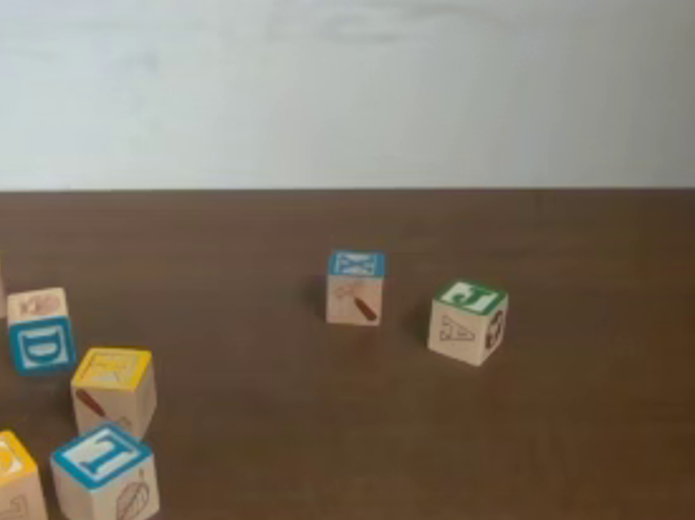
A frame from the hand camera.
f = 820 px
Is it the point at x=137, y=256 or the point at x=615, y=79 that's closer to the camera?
the point at x=137, y=256
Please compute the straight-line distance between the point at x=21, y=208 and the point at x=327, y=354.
11.5 in
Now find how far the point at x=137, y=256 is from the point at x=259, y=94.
6.1 in
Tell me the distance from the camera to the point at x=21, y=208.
23.3 in
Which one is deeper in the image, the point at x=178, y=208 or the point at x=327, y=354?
the point at x=178, y=208
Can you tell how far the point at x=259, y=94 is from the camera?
23.6 in
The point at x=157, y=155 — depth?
24.2 in
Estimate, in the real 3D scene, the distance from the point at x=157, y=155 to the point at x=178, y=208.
1.9 in
